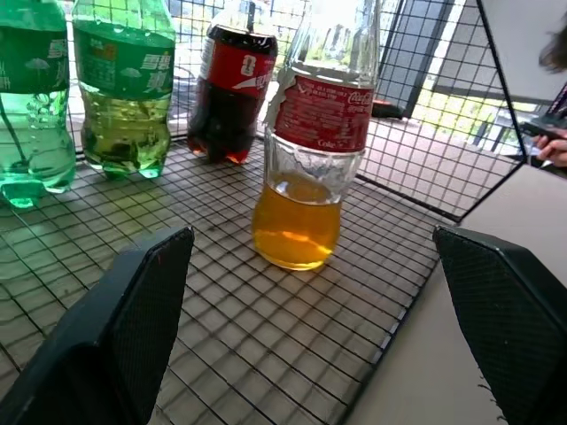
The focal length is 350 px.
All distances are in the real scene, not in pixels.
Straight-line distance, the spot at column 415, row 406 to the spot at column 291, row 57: 175 millimeters.
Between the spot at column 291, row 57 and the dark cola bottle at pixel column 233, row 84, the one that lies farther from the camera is the dark cola bottle at pixel column 233, row 84.
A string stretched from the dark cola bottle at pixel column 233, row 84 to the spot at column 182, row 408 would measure 243 millimeters.
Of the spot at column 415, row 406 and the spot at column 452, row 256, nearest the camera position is the spot at column 452, row 256.
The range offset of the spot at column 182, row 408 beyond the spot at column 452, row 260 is 37 millimeters.
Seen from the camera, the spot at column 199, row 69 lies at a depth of 302 millimeters.
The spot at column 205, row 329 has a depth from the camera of 164 millimeters.
